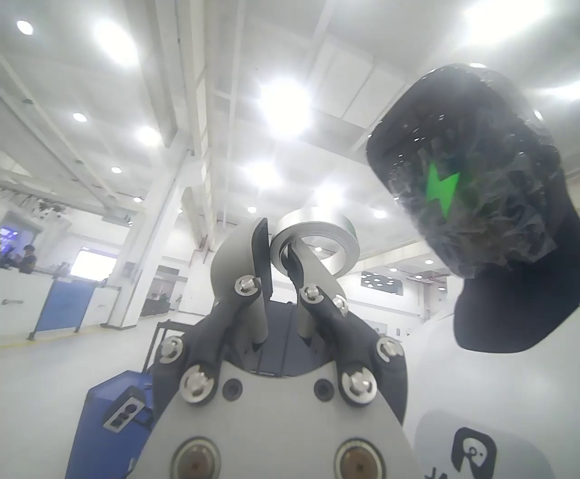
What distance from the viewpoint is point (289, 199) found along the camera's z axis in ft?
20.508

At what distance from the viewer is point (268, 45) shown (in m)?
3.164

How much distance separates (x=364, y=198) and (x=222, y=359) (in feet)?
19.602

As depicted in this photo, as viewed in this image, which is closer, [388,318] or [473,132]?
[473,132]

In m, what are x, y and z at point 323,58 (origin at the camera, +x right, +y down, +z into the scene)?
(0.648, -2.733, 3.160)

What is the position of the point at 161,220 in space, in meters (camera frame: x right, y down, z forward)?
(-2.992, -0.476, 5.408)

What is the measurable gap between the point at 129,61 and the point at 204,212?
159.17 inches

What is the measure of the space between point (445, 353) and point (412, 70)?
4325 mm

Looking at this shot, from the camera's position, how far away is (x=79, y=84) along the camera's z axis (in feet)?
12.060

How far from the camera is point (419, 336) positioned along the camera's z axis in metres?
0.263

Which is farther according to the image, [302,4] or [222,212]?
[222,212]

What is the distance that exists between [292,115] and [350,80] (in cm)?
117.4

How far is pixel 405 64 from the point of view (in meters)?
3.038

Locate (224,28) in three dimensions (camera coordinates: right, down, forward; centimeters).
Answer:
(-85.8, -319.5, 309.8)

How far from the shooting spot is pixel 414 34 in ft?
8.769

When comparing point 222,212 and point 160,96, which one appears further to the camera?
point 222,212

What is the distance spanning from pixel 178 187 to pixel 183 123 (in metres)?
1.680

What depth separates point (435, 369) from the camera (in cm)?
20.2

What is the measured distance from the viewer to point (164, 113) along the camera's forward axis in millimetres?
4355

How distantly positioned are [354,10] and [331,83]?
0.974m

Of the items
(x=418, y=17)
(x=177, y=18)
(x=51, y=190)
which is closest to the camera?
(x=418, y=17)

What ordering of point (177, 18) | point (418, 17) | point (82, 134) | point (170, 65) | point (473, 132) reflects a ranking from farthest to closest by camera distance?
point (82, 134)
point (170, 65)
point (177, 18)
point (418, 17)
point (473, 132)

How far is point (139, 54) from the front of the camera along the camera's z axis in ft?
10.660
